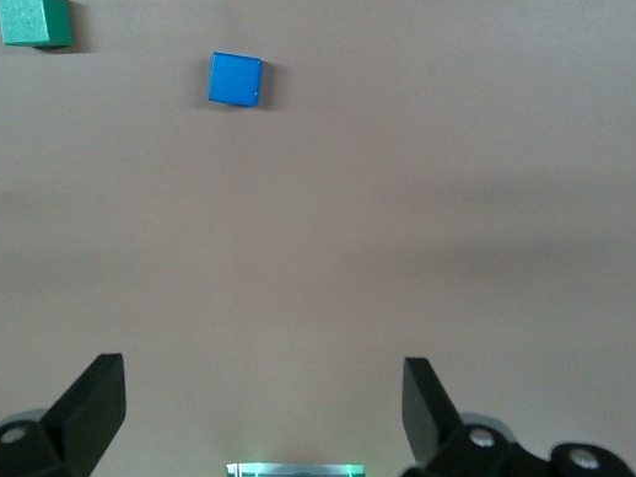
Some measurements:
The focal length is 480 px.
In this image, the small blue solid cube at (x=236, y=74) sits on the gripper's left.
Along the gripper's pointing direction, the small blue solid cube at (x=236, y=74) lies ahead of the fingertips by 13.8 in.
